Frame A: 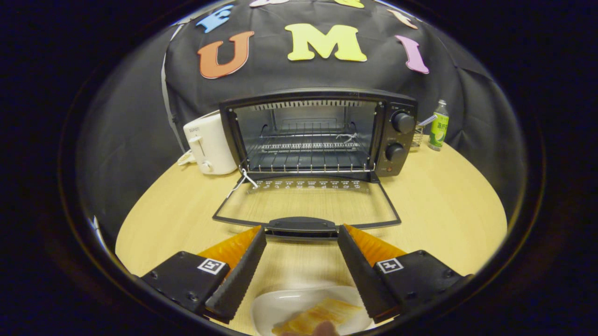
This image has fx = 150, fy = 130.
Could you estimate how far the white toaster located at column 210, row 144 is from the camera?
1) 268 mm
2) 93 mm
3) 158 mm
1) 268 mm
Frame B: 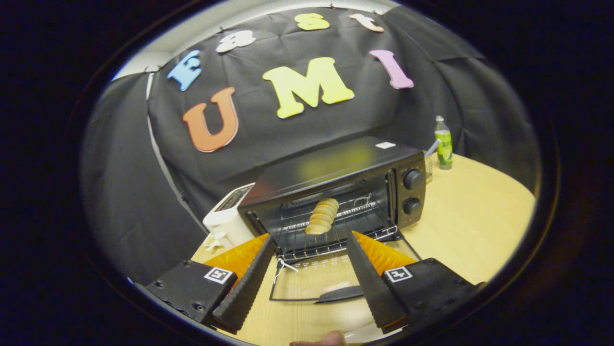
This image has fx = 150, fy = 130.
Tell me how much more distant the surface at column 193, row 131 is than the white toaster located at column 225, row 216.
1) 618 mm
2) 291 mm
2) 291 mm
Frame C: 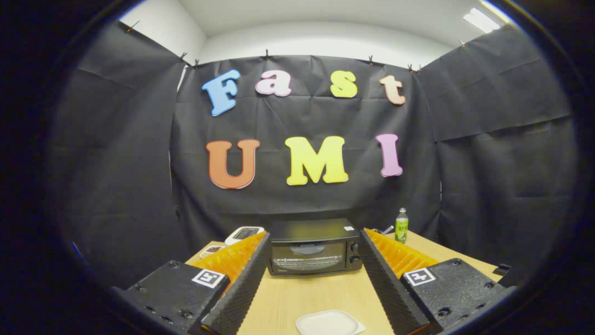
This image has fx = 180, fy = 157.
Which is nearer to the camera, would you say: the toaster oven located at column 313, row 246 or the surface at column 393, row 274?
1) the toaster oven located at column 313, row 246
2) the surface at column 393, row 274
2) the surface at column 393, row 274
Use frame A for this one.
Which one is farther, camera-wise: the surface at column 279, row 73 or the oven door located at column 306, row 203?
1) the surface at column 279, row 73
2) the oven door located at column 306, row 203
1) the surface at column 279, row 73
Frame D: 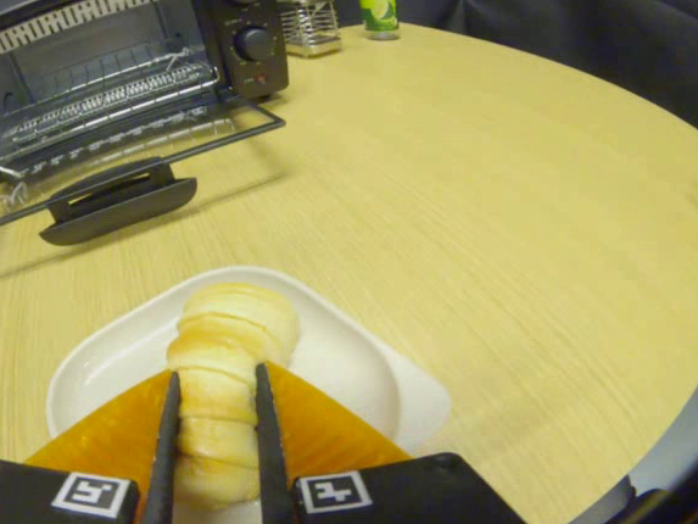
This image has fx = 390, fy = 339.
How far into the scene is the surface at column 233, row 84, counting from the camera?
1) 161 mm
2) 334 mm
2) 334 mm
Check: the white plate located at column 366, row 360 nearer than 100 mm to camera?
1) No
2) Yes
1) No
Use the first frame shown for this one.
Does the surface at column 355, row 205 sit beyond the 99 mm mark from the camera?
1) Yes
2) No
1) Yes
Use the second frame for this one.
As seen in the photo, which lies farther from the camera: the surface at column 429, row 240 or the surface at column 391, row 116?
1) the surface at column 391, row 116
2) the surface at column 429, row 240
1) the surface at column 391, row 116
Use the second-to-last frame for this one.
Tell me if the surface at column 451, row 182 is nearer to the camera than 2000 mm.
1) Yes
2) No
1) Yes
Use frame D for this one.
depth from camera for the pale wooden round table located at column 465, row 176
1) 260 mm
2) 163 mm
1) 260 mm
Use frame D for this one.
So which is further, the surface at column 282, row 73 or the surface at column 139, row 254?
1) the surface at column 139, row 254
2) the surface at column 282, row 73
2) the surface at column 282, row 73
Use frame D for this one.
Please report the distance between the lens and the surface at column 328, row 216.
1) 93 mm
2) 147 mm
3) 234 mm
3) 234 mm
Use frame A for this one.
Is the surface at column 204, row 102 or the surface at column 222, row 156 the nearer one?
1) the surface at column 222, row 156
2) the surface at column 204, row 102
1) the surface at column 222, row 156
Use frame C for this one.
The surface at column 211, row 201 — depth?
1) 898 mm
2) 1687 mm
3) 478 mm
1) 898 mm
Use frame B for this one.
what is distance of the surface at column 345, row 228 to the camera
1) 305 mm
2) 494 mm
1) 305 mm
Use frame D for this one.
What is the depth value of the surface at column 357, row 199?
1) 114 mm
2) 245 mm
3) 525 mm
2) 245 mm
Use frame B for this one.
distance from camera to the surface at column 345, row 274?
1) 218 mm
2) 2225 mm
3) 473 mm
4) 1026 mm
1) 218 mm
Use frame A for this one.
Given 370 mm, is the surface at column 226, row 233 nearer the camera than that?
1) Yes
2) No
1) Yes
